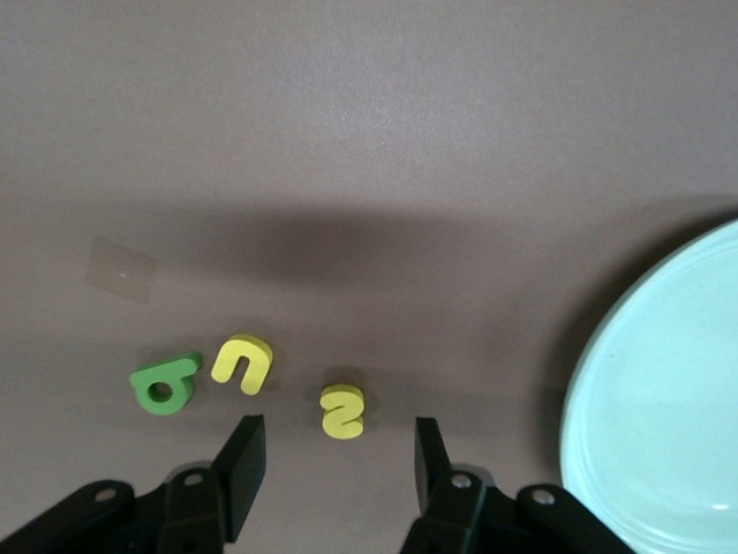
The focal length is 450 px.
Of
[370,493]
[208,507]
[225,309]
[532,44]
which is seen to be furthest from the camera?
[370,493]

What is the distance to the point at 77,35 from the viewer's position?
17.7 cm

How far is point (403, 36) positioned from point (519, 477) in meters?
0.21

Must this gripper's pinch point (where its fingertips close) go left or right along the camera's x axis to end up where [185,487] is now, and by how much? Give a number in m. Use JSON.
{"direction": "left", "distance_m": 0.036}

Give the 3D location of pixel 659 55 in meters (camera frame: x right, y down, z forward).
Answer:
(0.117, -0.090, 0.180)

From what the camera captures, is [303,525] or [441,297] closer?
[441,297]

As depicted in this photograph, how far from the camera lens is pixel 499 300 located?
0.20 m

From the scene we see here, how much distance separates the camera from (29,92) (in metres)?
0.18

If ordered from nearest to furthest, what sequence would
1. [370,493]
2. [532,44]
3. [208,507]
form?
[208,507] < [532,44] < [370,493]

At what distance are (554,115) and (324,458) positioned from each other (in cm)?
19.1

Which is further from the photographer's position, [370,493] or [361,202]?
[370,493]

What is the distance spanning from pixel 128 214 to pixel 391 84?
0.13 m

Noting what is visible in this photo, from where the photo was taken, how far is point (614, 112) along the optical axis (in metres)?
0.18

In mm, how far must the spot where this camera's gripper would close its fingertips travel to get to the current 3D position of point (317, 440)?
62

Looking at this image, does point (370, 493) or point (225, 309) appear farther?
point (370, 493)

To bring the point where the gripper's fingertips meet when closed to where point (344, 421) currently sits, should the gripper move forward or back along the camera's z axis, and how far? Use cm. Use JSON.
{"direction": "forward", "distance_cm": 4.6}

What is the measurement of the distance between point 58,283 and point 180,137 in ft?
0.29

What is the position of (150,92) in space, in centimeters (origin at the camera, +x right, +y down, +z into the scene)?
(-9.1, -7.7, 18.3)

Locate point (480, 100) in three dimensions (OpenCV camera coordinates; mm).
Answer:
(45, -73, 184)

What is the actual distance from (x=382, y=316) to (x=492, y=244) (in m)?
0.06

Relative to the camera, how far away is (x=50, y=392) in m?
0.21

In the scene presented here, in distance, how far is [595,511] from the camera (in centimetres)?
21.1

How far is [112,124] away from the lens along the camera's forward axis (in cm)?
18.5

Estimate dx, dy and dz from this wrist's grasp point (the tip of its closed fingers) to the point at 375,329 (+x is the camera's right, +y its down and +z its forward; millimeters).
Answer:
(12, -36, 43)

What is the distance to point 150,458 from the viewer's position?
22.3 cm

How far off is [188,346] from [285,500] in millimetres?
94

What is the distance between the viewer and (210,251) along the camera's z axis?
7.81 inches
